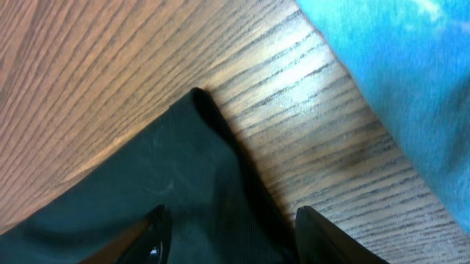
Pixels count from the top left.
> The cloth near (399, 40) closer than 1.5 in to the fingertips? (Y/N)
N.
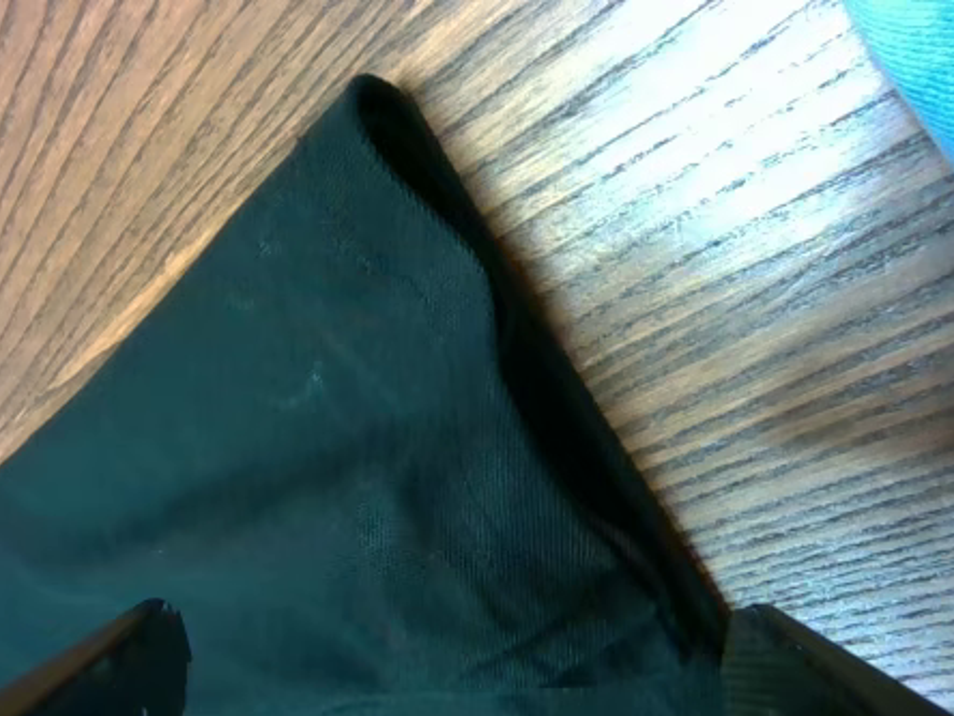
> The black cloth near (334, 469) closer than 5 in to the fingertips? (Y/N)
Y.
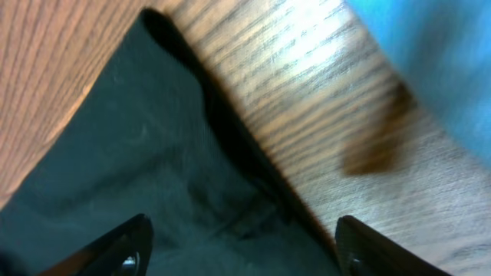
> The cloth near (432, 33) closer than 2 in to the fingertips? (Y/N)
N.
